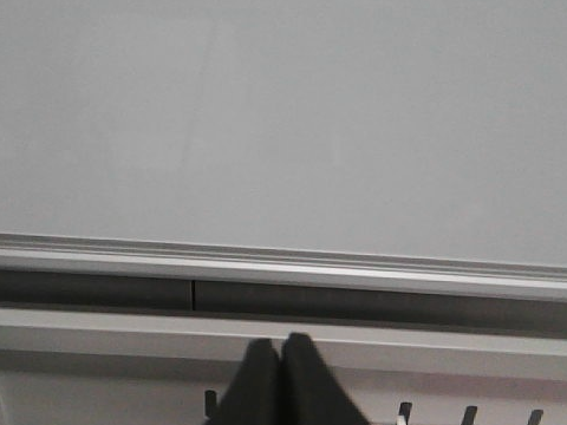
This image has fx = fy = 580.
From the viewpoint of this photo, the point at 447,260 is 12 inches away.
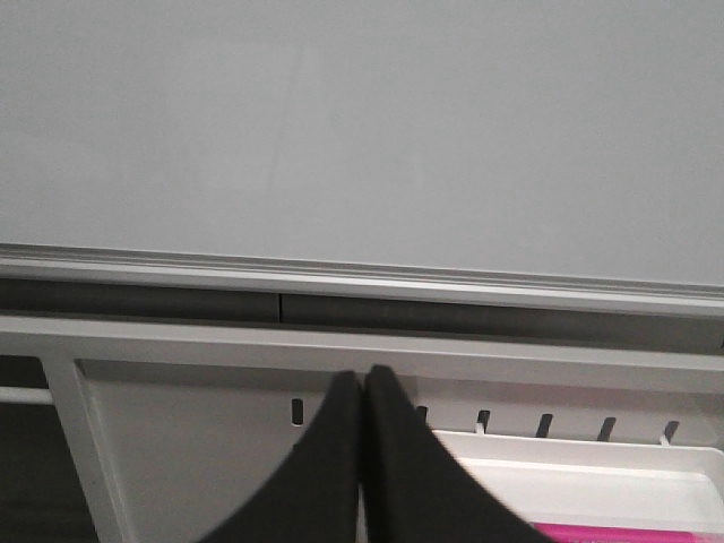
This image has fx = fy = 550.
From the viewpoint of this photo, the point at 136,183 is 11 inches away.
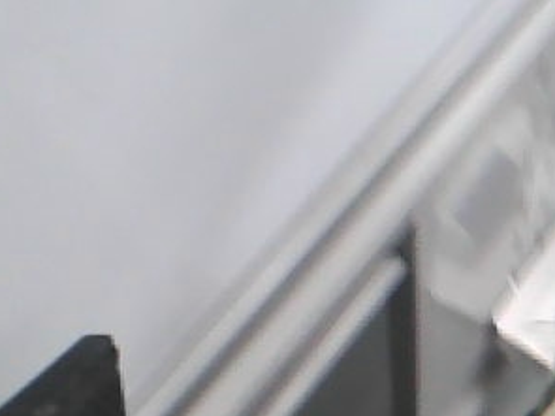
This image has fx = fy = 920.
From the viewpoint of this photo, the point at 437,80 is 14 inches away.
